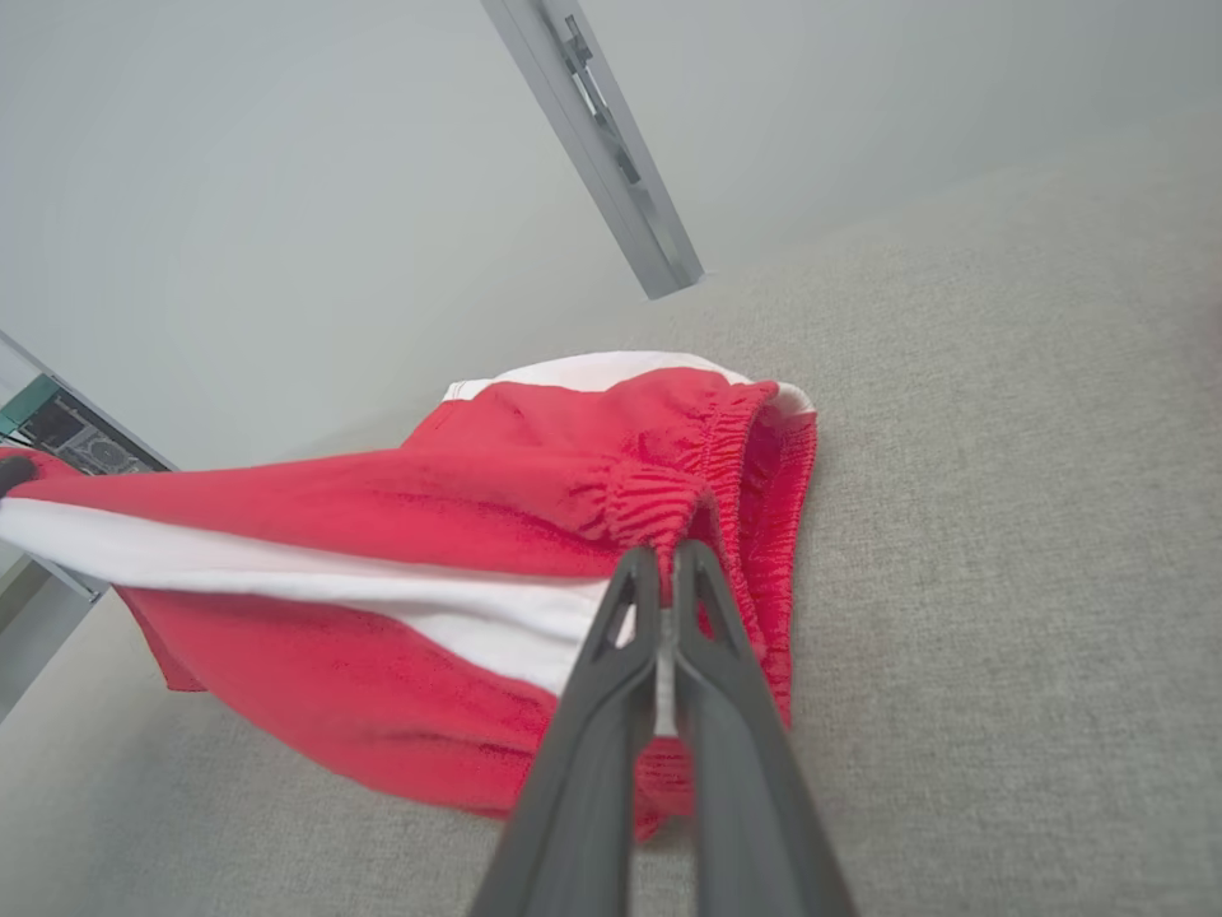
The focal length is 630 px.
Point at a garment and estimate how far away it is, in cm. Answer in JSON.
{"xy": [360, 590], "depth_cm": 15.9}
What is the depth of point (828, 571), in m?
0.191
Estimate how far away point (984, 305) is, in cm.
24.4
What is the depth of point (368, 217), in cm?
69.9
